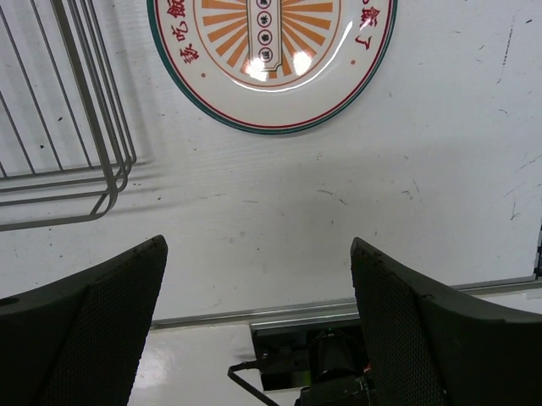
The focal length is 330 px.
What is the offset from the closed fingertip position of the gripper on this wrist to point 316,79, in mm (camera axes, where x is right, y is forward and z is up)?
(46, 146, 131)

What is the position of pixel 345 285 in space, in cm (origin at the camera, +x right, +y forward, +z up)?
(8.9, 40.0, -9.3)

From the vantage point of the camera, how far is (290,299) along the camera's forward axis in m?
0.41

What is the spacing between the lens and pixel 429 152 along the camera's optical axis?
335 millimetres

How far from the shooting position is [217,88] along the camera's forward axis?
297 mm

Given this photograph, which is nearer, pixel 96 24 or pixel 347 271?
pixel 96 24

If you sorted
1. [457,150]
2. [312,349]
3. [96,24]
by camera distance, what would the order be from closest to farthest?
[96,24], [457,150], [312,349]

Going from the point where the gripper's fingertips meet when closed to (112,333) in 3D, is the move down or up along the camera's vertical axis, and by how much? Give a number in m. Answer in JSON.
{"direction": "down", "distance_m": 0.021}

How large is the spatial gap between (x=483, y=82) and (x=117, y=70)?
1.136 feet

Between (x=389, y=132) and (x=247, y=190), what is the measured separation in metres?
0.16

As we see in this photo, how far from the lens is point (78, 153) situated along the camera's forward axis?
13.47 inches

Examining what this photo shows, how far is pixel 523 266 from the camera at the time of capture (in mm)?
385

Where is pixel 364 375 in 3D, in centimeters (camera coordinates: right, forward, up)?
(9.2, 32.5, -16.5)

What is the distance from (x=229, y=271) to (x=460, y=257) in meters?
0.27

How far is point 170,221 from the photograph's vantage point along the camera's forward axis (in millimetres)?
371

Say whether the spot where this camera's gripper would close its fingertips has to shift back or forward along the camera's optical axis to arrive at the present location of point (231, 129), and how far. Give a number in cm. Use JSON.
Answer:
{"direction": "forward", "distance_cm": 18.1}

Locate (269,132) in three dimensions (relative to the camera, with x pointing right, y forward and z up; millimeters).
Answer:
(-1, 304, 69)

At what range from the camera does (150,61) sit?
307mm

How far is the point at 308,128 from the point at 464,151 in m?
0.16

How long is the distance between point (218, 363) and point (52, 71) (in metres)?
0.39

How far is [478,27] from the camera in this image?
0.956 feet

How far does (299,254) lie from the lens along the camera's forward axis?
1.260 feet

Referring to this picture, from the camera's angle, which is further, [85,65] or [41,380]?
[85,65]

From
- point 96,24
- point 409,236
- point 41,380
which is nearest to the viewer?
point 41,380

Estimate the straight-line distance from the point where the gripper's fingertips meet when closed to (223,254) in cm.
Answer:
24.5

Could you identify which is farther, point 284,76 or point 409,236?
point 409,236

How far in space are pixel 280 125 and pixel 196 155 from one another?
0.10 metres
